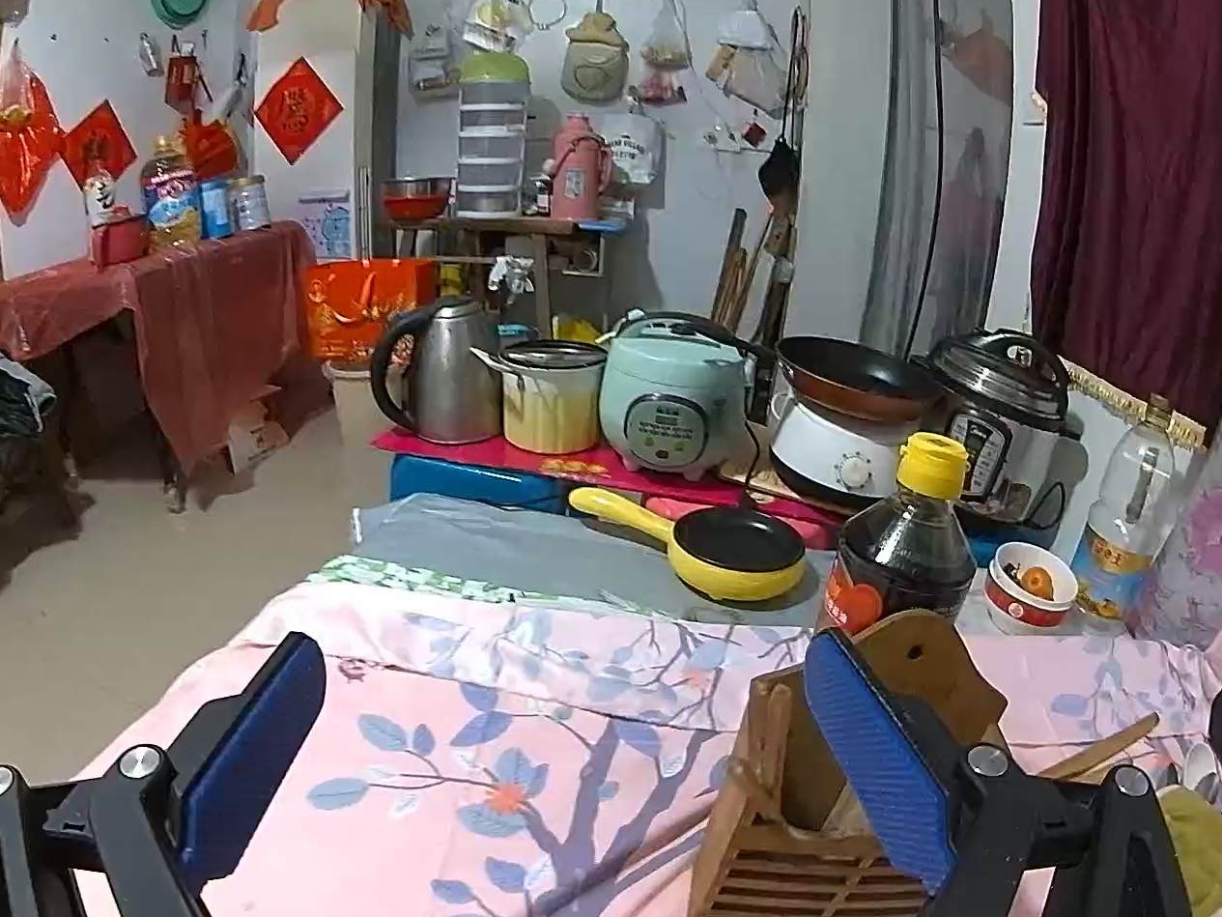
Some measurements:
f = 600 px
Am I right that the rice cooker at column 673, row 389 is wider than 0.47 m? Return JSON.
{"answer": false}
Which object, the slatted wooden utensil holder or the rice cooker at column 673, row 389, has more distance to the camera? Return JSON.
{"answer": "rice cooker"}
